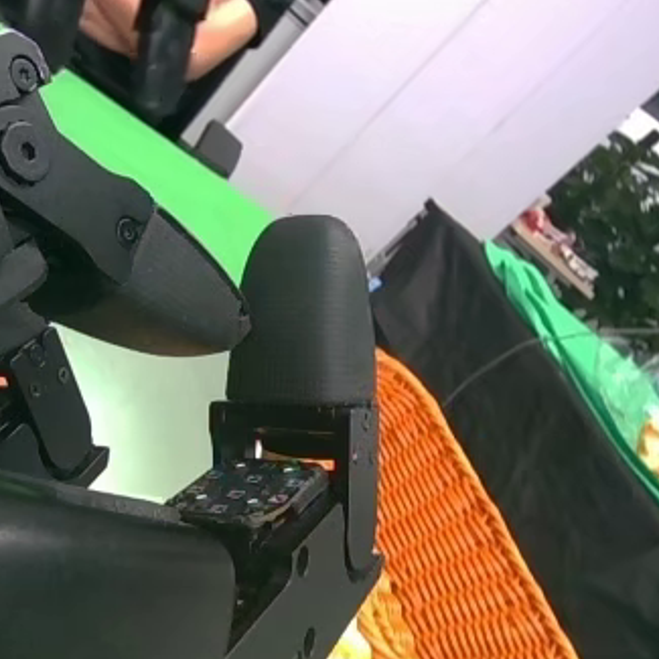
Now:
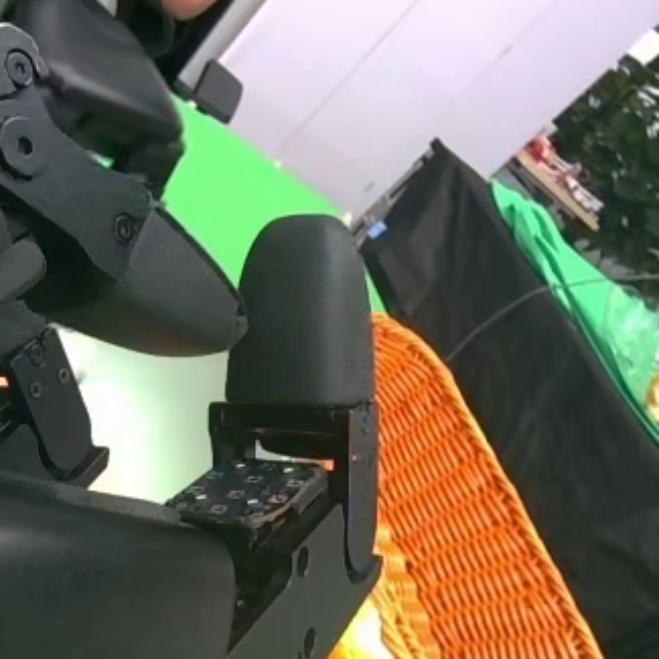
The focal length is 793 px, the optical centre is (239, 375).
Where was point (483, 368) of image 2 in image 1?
[477, 417]
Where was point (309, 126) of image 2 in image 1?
[309, 192]
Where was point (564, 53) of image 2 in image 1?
[556, 127]
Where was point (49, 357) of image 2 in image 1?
on the gripper
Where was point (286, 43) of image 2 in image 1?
[288, 113]
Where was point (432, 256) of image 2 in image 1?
[426, 310]
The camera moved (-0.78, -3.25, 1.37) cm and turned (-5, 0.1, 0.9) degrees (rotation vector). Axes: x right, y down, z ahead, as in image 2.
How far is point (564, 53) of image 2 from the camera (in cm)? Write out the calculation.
In image 1: (556, 127)
Lens distortion: small
Without the rotation = (556, 127) rotated by (5, -0.1, -0.9) degrees = (560, 44)
Parallax in y = 44 - 53 = -9 px, too small to triangulate
Depth by eye ≈ 246.6 cm
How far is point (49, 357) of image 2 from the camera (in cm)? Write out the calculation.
In image 1: it moves with the camera, so can't triangulate
Depth by eye ≈ 13.2 cm
